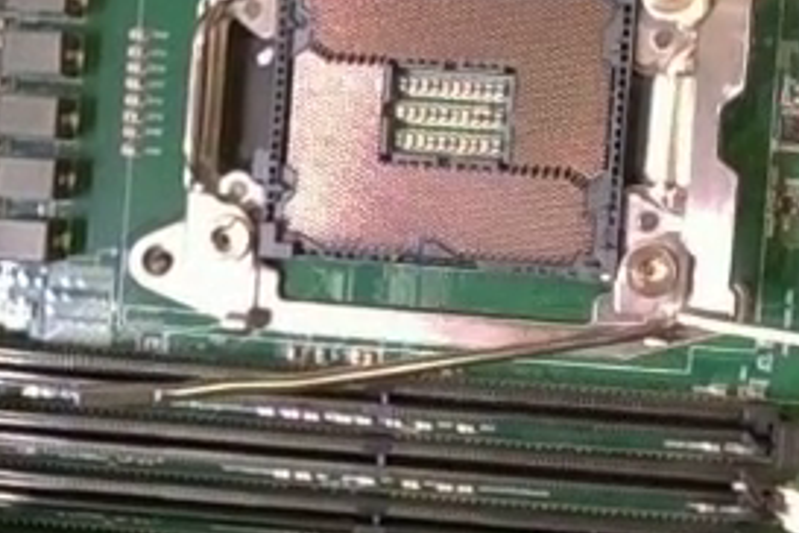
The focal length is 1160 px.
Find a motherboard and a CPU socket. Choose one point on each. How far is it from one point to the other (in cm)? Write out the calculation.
Motherboard: pixel (48, 185), depth ≈ 18.9 cm
CPU socket: pixel (399, 109), depth ≈ 19.3 cm
Difference in the image plane ≈ 5.9 cm
Depth difference = 19.3 − 18.9 = 0.4 cm
Distance = √(difference in the image plane² + depth difference²) = √(5.9² + 0.4²) = 5.9 cm
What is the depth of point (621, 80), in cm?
19.1
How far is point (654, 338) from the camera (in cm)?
19.0
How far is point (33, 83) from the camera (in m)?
0.195
